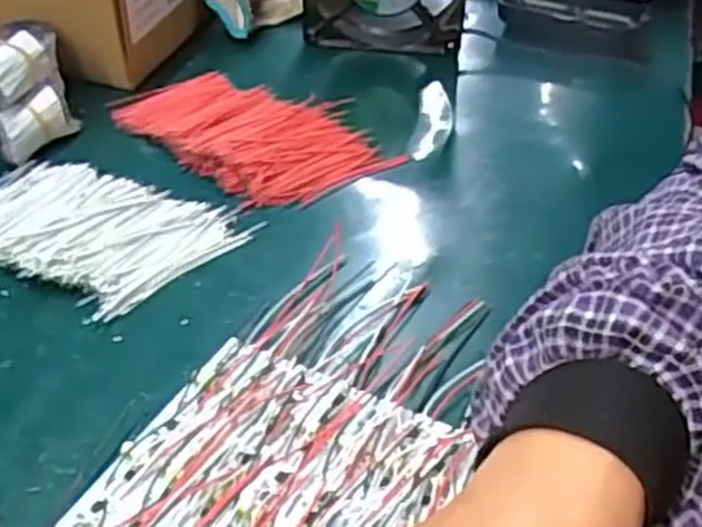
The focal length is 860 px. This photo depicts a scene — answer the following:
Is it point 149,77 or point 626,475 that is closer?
point 626,475

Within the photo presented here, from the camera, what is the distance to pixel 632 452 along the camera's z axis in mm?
264

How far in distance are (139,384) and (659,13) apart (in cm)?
48.9

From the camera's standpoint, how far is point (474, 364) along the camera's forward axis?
1.276 ft

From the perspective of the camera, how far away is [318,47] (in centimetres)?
65.1

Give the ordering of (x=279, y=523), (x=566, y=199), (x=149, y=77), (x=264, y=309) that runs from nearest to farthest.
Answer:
(x=279, y=523)
(x=264, y=309)
(x=566, y=199)
(x=149, y=77)

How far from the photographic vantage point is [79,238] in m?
0.44

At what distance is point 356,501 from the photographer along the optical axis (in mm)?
326

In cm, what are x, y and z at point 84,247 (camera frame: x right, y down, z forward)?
(-13.7, -0.8, 43.9)

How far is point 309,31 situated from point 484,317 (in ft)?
1.07

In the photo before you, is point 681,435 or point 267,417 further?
point 267,417

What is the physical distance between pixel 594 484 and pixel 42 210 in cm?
34.0

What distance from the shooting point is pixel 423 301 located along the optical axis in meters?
0.42

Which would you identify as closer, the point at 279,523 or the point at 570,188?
the point at 279,523

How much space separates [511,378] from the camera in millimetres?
293

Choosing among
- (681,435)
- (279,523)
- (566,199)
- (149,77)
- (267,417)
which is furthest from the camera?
(149,77)

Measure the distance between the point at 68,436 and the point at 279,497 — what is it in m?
0.10

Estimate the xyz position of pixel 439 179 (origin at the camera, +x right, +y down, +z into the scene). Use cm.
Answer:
(5.3, -5.1, 52.0)

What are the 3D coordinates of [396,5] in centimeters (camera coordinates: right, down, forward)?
(3.3, -18.7, 62.3)

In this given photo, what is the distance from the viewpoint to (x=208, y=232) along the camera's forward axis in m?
0.47

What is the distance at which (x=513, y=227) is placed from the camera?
1.557 feet

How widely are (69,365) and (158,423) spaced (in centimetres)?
6.4

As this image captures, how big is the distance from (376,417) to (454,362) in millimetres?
50
